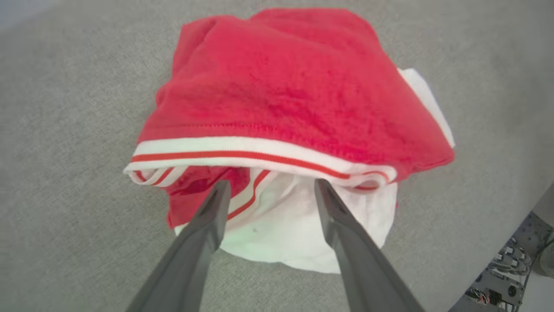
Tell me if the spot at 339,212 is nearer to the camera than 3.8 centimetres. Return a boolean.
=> false
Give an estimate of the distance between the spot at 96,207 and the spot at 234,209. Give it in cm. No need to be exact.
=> 11 centimetres
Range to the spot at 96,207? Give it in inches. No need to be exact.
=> 6 inches
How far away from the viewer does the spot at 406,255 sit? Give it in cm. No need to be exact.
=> 19 centimetres
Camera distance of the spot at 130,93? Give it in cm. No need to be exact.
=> 18 centimetres
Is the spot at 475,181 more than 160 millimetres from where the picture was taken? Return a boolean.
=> true
